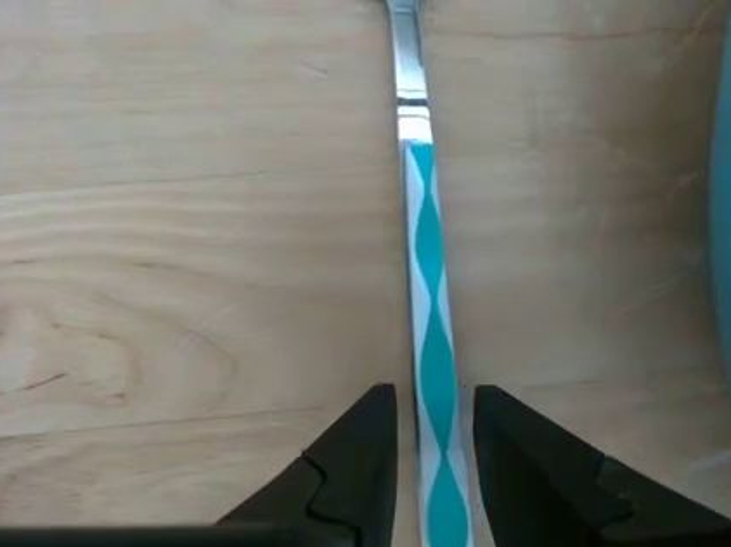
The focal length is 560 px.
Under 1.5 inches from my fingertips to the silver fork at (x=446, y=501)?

Yes.

